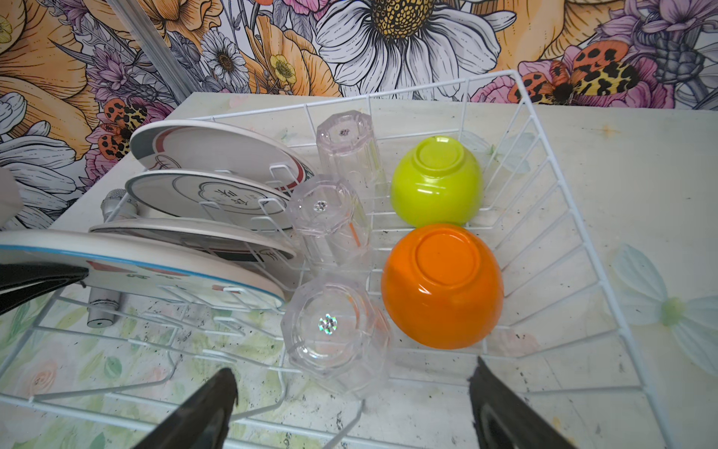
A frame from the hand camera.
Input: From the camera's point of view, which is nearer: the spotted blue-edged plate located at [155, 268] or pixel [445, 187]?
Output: The nearer one is the spotted blue-edged plate located at [155, 268].
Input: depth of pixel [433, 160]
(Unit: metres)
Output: About 0.254 m.
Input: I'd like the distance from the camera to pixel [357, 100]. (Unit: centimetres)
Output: I'd estimate 51.0 cm.
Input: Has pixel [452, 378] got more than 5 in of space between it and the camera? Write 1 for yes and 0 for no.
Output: 1
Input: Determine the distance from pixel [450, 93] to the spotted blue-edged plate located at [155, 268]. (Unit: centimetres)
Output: That's roughly 50.4 cm.
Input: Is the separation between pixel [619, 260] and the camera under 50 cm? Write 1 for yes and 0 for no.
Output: 1
